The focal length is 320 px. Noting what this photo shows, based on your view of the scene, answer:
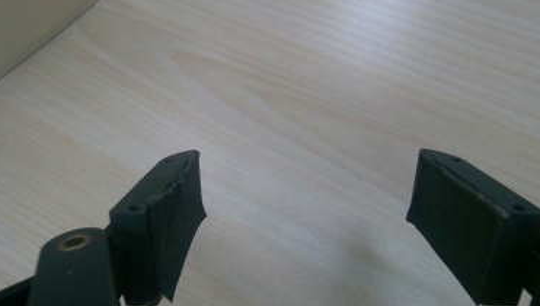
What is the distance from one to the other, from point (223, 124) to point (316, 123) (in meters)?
0.045

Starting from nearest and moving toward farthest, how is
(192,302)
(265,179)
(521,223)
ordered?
(521,223) < (192,302) < (265,179)

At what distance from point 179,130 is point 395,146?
0.335 ft

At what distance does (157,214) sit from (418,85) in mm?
149

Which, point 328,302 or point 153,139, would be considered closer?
point 328,302

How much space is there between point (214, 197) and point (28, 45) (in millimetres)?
129

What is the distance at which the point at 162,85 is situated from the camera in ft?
0.531

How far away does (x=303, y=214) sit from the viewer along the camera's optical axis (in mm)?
133

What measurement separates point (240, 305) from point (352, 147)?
8.2 centimetres

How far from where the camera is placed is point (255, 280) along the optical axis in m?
0.122

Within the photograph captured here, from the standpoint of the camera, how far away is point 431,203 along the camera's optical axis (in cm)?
8.7

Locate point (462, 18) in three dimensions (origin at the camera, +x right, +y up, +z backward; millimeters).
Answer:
(118, 83, -188)

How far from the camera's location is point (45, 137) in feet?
0.486

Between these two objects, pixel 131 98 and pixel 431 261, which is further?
pixel 131 98

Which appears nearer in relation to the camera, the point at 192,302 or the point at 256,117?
the point at 192,302

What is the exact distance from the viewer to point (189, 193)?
8.7cm

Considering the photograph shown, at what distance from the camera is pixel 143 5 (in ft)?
0.618

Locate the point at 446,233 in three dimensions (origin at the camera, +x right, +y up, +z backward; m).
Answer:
(0.046, -0.021, -0.081)

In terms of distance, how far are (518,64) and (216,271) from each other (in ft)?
0.633

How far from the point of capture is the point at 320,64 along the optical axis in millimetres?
169

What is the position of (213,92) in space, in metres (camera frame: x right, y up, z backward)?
(-0.029, 0.031, -0.160)

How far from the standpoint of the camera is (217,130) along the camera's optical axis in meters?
0.151

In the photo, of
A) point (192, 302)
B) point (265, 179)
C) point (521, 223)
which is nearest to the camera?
point (521, 223)
